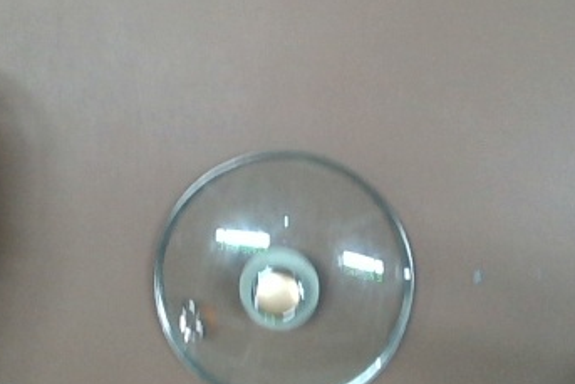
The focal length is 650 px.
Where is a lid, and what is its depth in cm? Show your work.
Pixel: (284, 265)
Opposite edges: (164, 239), (408, 320)
Span in the image = √((408 - 164)² + (320 - 239)²) = 257 px
True span ≈ 24.2 cm
Distance from the camera = focal length × true span / span in the image = 650 × 24.2 / 257 = 61.2 cm
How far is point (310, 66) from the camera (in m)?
0.605
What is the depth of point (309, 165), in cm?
60.8
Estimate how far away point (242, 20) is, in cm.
60.9
